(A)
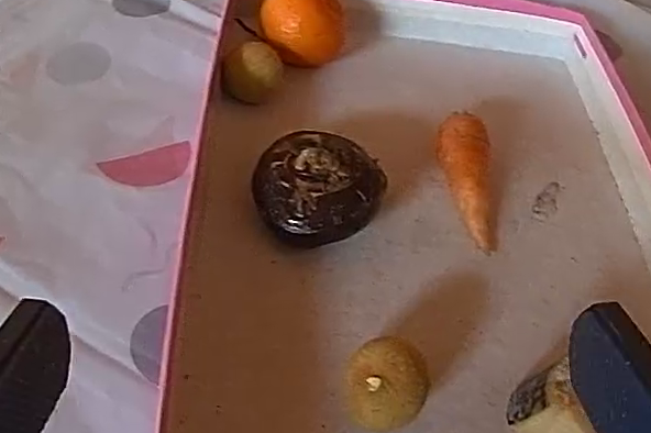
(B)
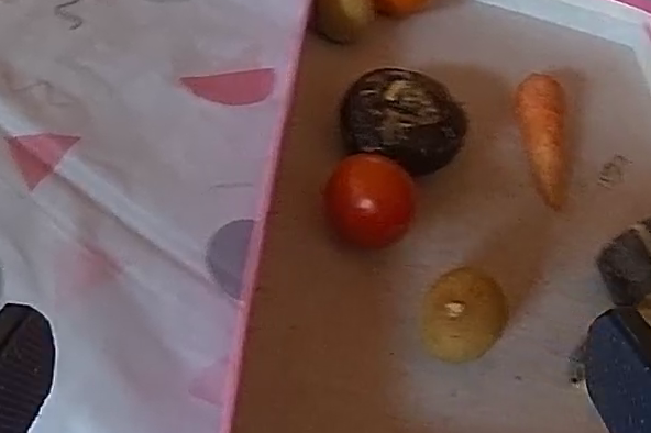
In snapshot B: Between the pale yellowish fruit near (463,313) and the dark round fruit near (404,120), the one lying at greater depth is the dark round fruit.
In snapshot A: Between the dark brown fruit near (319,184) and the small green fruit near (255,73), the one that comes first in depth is the dark brown fruit.
